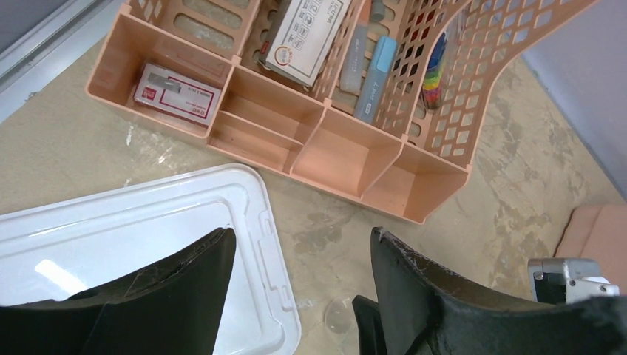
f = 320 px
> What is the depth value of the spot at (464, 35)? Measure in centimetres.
39.3 cm.
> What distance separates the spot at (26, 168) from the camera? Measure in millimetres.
269 mm.
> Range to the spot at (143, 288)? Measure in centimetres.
7.5 cm from the camera.
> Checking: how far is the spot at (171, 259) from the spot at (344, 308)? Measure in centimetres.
About 30.5 cm.
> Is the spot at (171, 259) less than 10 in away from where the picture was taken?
yes
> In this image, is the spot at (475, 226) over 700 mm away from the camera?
no
